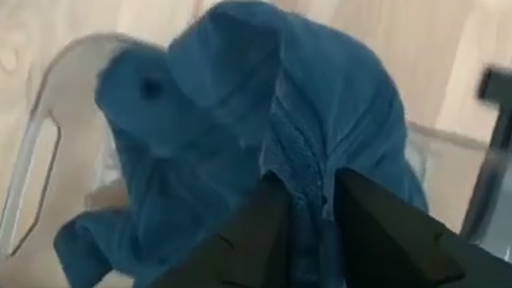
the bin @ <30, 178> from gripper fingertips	0.27 meters
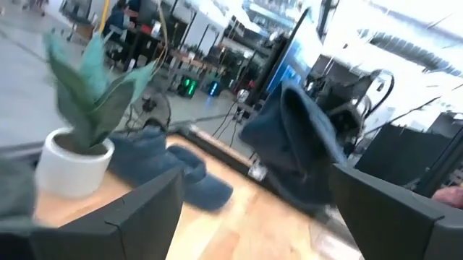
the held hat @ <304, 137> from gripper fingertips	0.20 meters
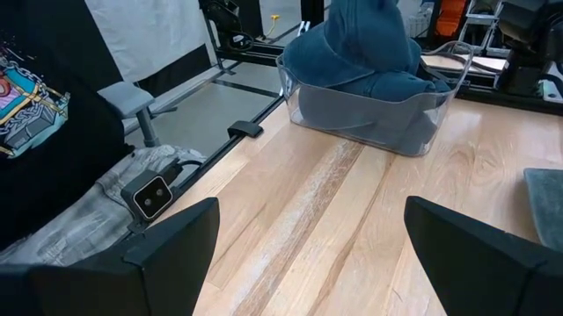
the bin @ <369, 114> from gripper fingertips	0.30 meters
